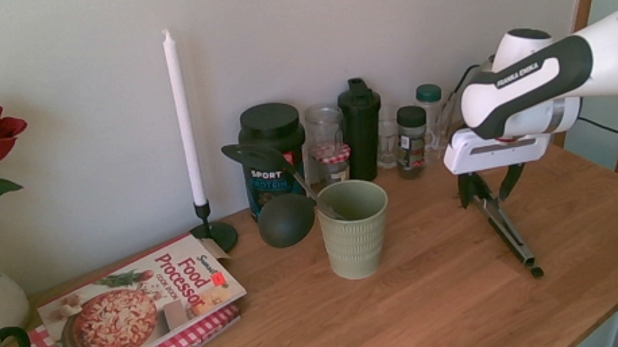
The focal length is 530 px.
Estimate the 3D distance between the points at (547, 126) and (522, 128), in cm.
3.9
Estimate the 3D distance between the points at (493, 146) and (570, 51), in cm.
34.3
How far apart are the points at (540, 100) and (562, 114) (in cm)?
13.0
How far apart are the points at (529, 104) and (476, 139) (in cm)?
23.4
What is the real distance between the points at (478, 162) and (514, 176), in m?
0.108
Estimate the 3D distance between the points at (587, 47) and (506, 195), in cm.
47.7
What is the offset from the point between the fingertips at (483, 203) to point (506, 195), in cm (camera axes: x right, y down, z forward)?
4.3, -1.6, -0.5
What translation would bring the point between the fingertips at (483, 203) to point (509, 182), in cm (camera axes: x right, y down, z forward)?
4.4, -4.0, -1.9
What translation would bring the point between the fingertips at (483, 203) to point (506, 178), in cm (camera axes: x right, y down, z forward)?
4.1, -4.8, -1.2
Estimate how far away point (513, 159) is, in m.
0.963
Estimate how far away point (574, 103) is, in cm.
76.8
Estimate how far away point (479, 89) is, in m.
0.752
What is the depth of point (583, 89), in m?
0.612
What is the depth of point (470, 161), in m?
0.927
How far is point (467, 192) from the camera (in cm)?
98.1
